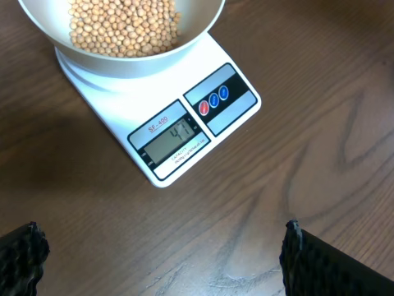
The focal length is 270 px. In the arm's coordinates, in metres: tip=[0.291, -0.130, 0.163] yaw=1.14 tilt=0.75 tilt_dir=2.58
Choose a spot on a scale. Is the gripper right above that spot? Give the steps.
Scale: pixel (173, 115)
Going straight down, the gripper lands at: (143, 231)
Offset right in the picture ≈ 0.024 m
Offset up in the picture ≈ 0.112 m
Picture right, in the arm's axes = (cos(yaw), sin(yaw)) = (cos(1.14), sin(1.14)) = (0.418, 0.909)
Picture up, in the arm's axes = (-sin(yaw), cos(yaw)) = (-0.909, 0.418)
Move = offset right × picture right + offset up × picture up = 0.024 × (0.418, 0.909) + 0.112 × (-0.909, 0.418) = (-0.092, 0.069) m
Target = tip + move = (0.291, -0.130) + (-0.092, 0.069) = (0.199, -0.061) m
Length of the move = √((-0.092)² + 0.069²) = 0.115 m
Lined up (within 0.02 m)? 0.115 ≥ 0.02, so no
